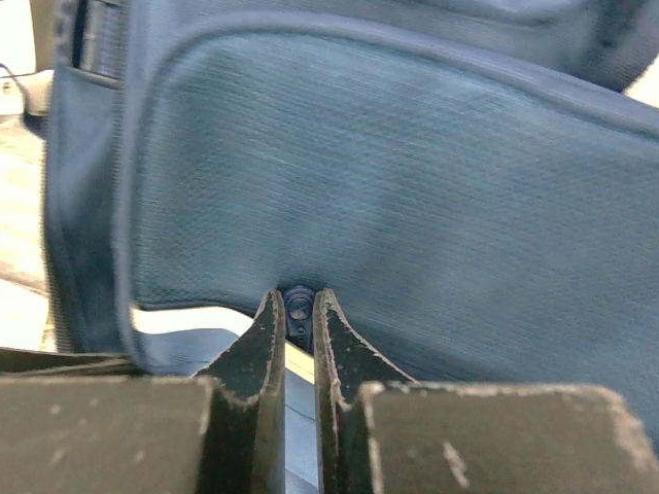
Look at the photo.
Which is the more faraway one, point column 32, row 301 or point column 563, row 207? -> Point column 32, row 301
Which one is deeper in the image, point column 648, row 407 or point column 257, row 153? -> Point column 648, row 407
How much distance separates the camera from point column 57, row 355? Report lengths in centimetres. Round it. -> 14 cm
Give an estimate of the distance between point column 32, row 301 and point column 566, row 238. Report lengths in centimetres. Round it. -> 26 cm
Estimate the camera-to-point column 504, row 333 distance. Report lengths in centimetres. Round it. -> 14 cm
